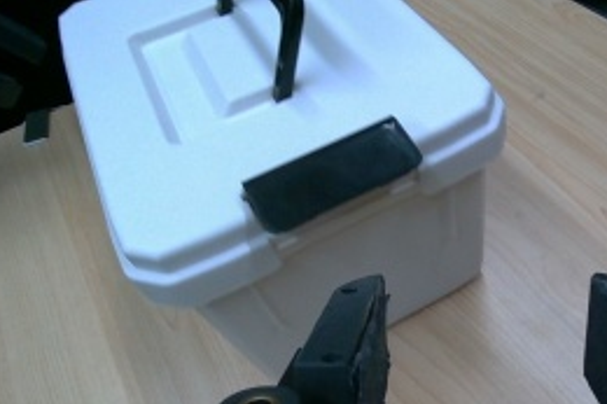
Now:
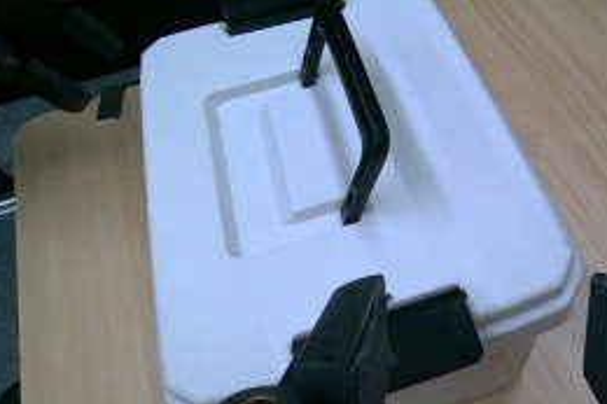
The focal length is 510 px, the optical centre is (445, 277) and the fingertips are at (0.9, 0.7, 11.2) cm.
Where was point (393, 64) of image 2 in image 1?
out of view
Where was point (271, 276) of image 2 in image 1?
[213, 150]
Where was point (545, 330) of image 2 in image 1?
[483, 161]
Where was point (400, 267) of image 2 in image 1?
[333, 121]
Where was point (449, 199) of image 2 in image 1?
[368, 66]
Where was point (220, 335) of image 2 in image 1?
[170, 201]
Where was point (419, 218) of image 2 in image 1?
[345, 84]
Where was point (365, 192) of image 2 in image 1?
[290, 64]
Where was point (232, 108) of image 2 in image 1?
[156, 46]
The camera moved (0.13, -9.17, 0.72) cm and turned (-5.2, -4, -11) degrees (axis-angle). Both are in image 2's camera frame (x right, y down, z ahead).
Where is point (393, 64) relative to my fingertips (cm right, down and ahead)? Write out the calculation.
In image 1: out of view, so can't triangulate
Estimated depth ≈ 27.5 cm
Right of the camera = (x - centre x) · depth / focal length = (393 - 445) · 27.5 / 510 = -2.8 cm
Down from the camera = (y - centre y) · depth / focal length = (64 - 277) · 27.5 / 510 = -11.5 cm
Offset = (right, down, depth) - fingertips = (-2.8, -11.5, 27.5) - (0.9, 0.7, 11.2) = (-3.7, -12.2, 16.3) cm
If I closed now, would that point be between the fingertips? no
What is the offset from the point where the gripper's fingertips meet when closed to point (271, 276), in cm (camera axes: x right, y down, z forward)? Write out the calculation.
In image 1: (213, 150)
Lens distortion: small
With the camera's turn undone = (213, 150) rotated by (5.2, 4, 11) degrees = (281, 65)
Disparity in y = 65 - 276 = -211 px
Pixels from centre = 65 - 277 = -212 px
Depth = (focal length · move down - pixels from centre · move ahead) / disparity = (510 · (-9.17) - (-212) · 0.72) / (-211) = (-4676.7 - (-152.64)) / (-211) = -4524.06 / (-211) = 21.4 cm
Right of the camera = (x - centre x) · depth / focal length = (271 - 445) · 21.4 / 510 = -7.3 cm
Down from the camera = (y - centre y) · depth / focal length = (276 - 277) · 21.4 / 510 = 0.0 cm
Offset = (right, down, depth) - fingertips = (-7.3, 0.0, 21.4) - (0.9, 0.7, 11.2) = (-8.2, -0.7, 10.2) cm
If I closed now, would that point be between the fingertips? no
